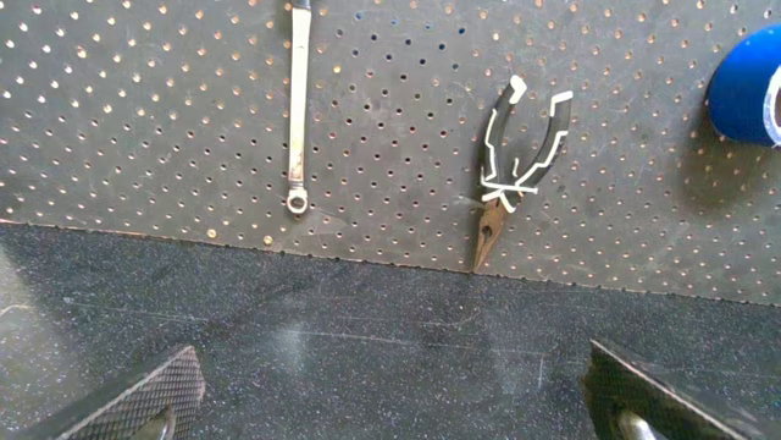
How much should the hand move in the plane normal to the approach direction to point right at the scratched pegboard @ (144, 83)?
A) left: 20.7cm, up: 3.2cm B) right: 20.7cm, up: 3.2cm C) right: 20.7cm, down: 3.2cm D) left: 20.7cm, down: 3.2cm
A

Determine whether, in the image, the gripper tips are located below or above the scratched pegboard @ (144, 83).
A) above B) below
B

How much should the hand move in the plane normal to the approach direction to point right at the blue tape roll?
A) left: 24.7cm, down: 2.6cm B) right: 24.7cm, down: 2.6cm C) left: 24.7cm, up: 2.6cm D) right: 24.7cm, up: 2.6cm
D

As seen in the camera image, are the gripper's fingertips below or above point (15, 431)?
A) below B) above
B

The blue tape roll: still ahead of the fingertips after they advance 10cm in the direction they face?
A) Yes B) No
A

